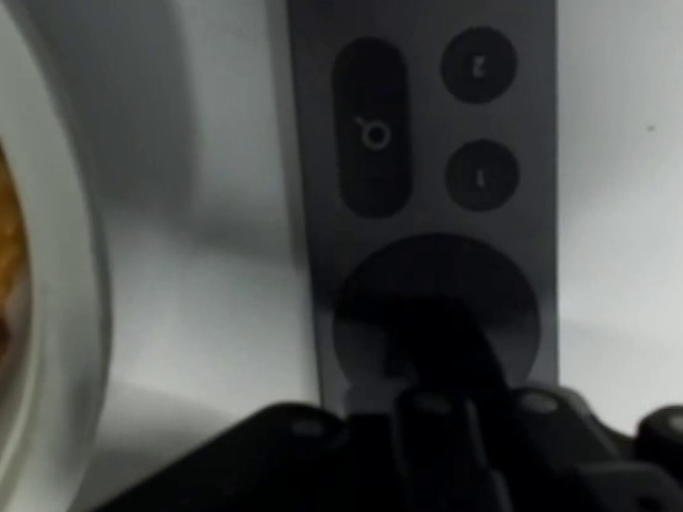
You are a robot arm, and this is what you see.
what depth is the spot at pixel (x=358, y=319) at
0.170 m.
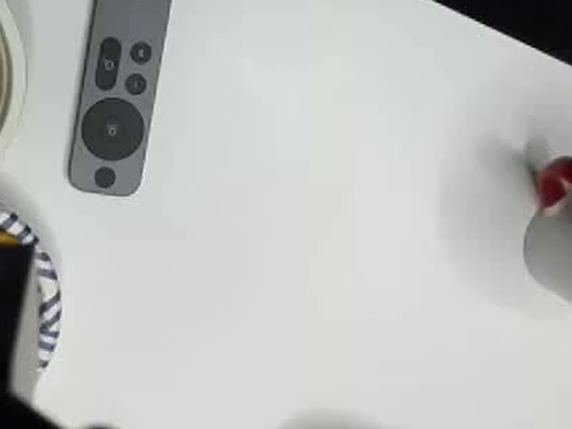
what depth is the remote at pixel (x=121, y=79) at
0.624 m.
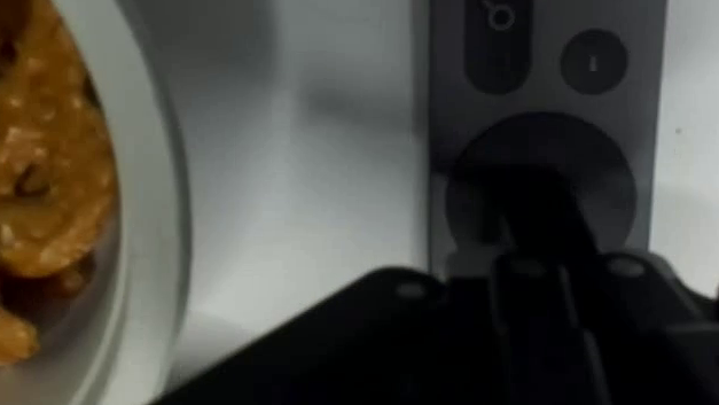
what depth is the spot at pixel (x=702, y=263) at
0.187 m.
